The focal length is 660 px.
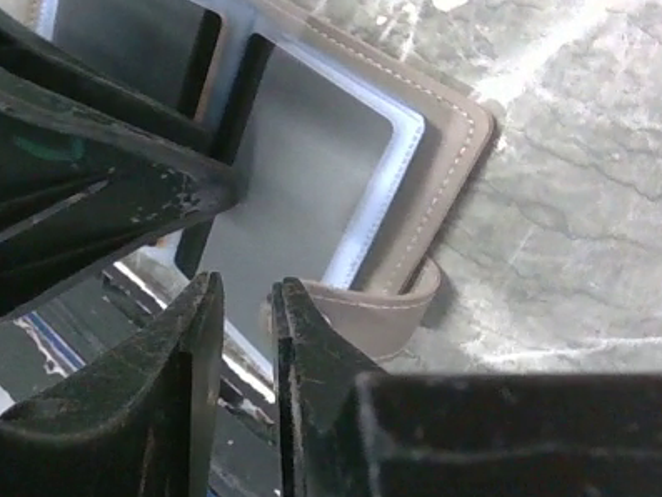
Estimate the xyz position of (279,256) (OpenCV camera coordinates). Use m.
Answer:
(-0.016, 0.002, 0.196)

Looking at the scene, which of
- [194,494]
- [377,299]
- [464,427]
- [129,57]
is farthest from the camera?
[129,57]

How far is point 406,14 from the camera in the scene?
0.17 m

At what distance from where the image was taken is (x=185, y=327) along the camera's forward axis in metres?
0.11

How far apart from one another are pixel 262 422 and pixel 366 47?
0.13 meters

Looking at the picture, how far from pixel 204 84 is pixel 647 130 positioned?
0.12m

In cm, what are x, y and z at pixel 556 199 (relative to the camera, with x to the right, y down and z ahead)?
(5.2, -1.2, 15.7)

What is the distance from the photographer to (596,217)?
0.15m

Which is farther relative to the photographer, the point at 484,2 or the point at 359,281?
the point at 359,281

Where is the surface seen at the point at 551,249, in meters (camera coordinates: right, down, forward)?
(0.052, 0.000, 0.161)

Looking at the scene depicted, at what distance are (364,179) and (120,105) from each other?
0.07 metres

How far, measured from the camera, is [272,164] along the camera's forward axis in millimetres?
189

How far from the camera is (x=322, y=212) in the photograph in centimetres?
18.3

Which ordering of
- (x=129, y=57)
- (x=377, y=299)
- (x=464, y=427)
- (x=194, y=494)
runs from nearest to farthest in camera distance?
(x=464, y=427)
(x=194, y=494)
(x=377, y=299)
(x=129, y=57)

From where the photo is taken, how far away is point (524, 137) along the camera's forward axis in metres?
0.16

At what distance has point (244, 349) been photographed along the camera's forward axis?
226 mm

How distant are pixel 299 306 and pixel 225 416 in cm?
13.2

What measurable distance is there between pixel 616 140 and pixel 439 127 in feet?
0.13

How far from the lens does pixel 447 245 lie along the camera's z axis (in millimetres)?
175

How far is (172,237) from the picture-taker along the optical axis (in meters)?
0.23

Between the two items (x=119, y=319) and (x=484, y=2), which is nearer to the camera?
(x=484, y=2)

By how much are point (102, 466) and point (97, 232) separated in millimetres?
130

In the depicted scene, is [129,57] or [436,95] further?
[129,57]
